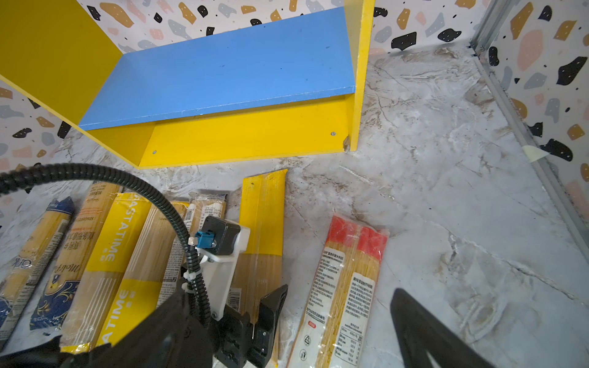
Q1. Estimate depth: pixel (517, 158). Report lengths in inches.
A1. 13.1 inches.

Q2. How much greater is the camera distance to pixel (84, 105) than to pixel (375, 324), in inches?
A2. 4.4 inches.

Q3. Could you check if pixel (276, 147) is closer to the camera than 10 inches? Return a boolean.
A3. False

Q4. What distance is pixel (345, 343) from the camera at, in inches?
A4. 9.7 inches.

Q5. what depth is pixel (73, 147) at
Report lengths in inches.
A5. 23.6 inches.

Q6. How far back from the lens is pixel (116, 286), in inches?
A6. 14.2 inches.

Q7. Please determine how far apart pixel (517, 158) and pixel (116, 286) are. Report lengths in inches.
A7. 27.7 inches.

